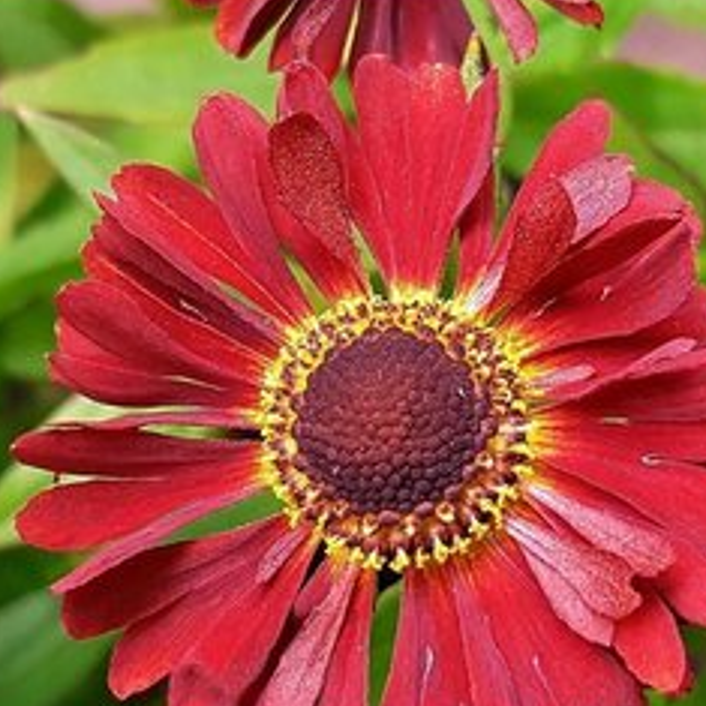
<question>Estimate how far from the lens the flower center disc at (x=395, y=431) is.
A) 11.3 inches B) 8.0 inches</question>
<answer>B</answer>
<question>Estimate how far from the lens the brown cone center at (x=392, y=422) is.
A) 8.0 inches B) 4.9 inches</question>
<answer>A</answer>
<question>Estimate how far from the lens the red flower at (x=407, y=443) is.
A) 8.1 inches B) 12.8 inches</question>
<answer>A</answer>
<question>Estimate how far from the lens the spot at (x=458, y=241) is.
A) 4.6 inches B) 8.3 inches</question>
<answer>B</answer>
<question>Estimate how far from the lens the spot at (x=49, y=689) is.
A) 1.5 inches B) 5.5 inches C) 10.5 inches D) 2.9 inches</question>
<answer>C</answer>
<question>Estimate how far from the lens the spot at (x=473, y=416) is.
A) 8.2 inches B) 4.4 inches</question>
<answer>A</answer>
